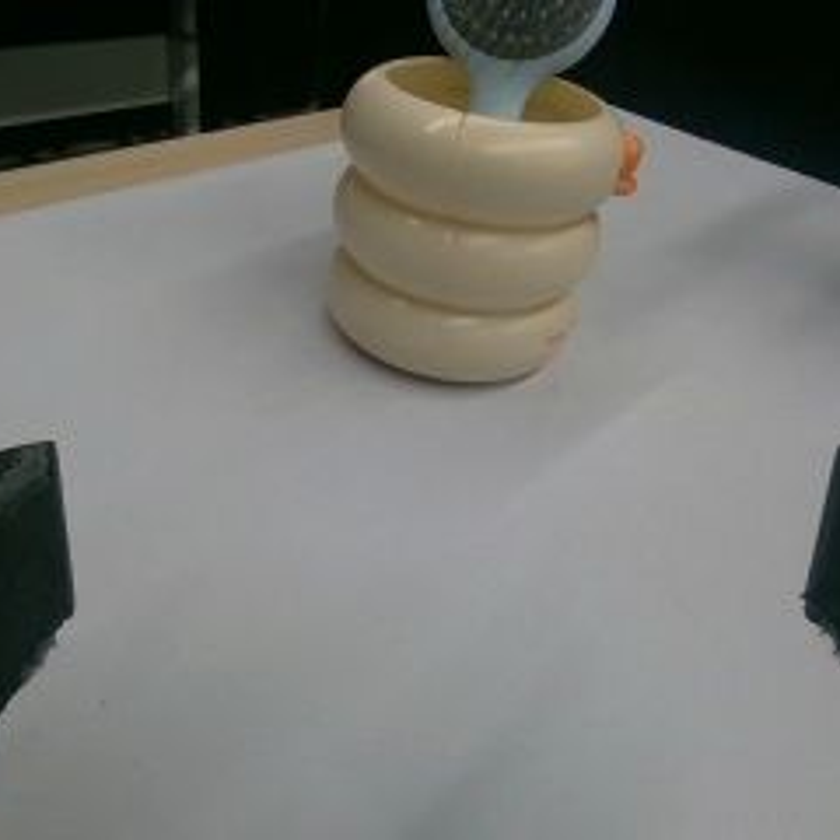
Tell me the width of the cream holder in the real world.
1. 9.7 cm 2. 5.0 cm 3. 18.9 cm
1
